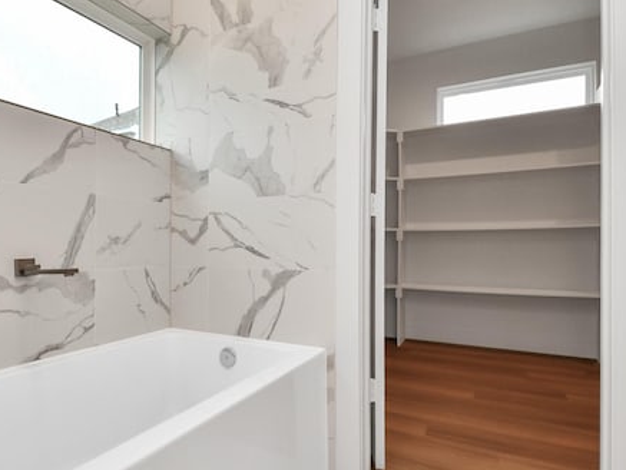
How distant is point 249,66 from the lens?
1848 millimetres

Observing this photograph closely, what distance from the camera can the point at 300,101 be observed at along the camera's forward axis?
1.75m

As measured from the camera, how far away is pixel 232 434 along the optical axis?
0.98m

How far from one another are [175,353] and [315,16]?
156cm

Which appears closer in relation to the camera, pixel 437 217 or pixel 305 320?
pixel 305 320

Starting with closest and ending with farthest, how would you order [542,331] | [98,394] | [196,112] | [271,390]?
1. [271,390]
2. [98,394]
3. [196,112]
4. [542,331]

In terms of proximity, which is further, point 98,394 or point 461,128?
point 461,128

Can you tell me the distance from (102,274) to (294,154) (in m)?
0.95

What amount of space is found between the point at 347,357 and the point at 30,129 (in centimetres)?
144

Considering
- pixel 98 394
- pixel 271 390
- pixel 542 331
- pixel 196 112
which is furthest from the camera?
pixel 542 331

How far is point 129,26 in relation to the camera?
1.95 m

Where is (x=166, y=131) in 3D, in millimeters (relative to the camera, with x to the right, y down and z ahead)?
(-744, -522, 2016)

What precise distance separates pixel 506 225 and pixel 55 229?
3354 mm

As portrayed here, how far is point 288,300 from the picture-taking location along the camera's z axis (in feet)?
5.66

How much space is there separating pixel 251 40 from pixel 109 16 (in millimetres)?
682

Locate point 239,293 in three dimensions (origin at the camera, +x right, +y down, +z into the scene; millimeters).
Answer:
(-338, 266, 1819)

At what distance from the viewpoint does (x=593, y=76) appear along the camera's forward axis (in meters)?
3.79

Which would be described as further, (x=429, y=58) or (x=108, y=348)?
(x=429, y=58)

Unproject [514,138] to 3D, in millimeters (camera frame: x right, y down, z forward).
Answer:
(1700, -816, 3868)

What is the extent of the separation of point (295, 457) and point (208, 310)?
2.62 ft

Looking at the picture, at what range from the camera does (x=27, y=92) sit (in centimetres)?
144

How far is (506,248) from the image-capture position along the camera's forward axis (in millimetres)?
3837

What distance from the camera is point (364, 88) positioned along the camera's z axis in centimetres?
168
